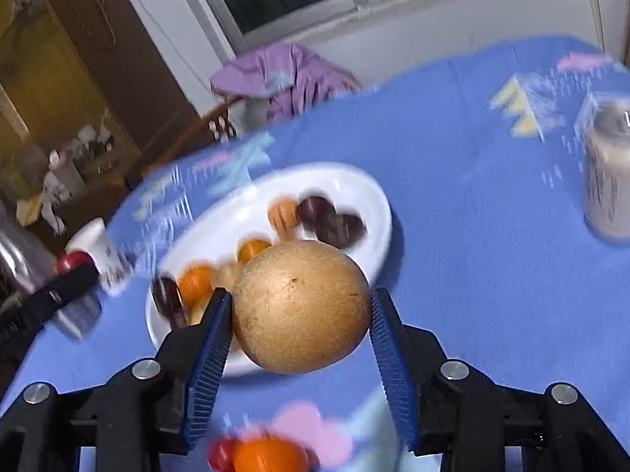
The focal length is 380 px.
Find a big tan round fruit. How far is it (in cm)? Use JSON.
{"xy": [301, 297], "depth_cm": 10.6}
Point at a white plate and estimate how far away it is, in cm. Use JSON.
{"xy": [212, 238], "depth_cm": 43.6}
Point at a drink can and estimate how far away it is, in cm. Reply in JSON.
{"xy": [625, 146], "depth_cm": 17.7}
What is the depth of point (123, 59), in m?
1.22
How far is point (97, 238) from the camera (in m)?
0.44
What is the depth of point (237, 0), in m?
1.41
